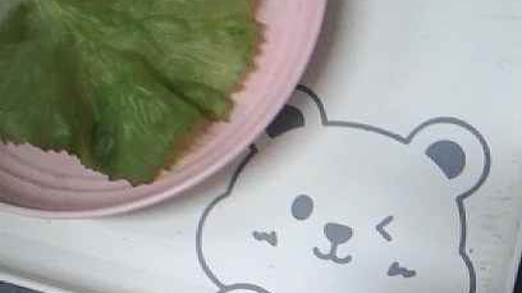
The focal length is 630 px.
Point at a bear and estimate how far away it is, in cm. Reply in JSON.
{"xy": [337, 223], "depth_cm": 25.8}
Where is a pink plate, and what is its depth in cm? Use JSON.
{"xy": [27, 181], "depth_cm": 26.5}
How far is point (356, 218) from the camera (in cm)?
25.7
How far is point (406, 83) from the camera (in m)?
0.264
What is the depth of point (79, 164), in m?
0.267
